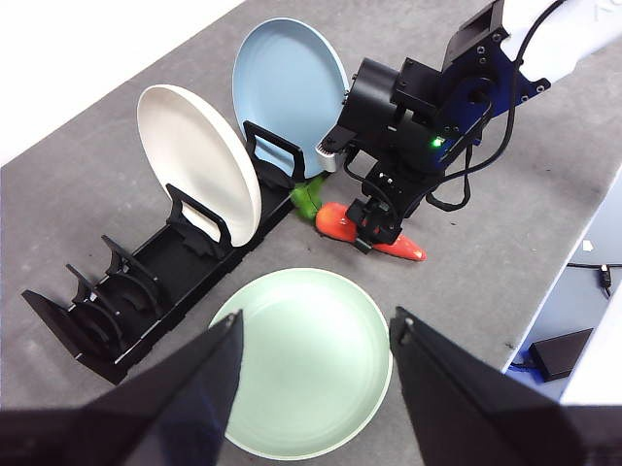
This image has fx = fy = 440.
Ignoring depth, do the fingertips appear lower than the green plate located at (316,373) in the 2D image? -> no
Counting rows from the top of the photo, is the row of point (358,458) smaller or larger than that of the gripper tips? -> larger
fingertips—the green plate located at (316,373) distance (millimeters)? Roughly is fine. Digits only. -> 348
